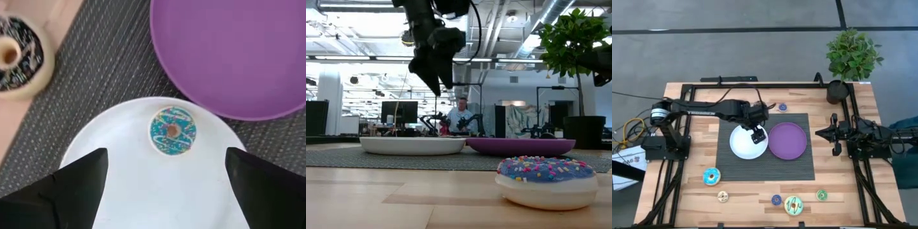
Sideways adjustment for the white plate at pixel (134, 198)?
Options: left 26 millimeters | right 26 millimeters
Answer: left 26 millimeters
Along the tool's pointing axis, how far past the tip is the dark-iced donut at pixel (2, 54)?
Options: 361 millimeters | 246 millimeters | 115 millimeters | 168 millimeters
Answer: 115 millimeters
In a straight line, how far is the small teal-iced donut at pixel (172, 130) from the fingertips?
Options: 101 millimeters | 54 millimeters
Answer: 101 millimeters
For pointing straight at the white plate at pixel (134, 198), is the needed shift up or down in the camera frame?
Options: down | up
Answer: down
In the wrist view, how should the gripper be shifted to sit in line with the dark-iced donut at pixel (2, 54)?
Options: right 151 millimeters, down 46 millimeters | left 151 millimeters, up 46 millimeters | left 151 millimeters, down 46 millimeters | right 151 millimeters, up 46 millimeters
Answer: left 151 millimeters, up 46 millimeters
After a 54 millimeters push forward along its pointing axis, is the end effector still shy of the white plate at pixel (134, 198)?
Options: No | Yes
Answer: Yes
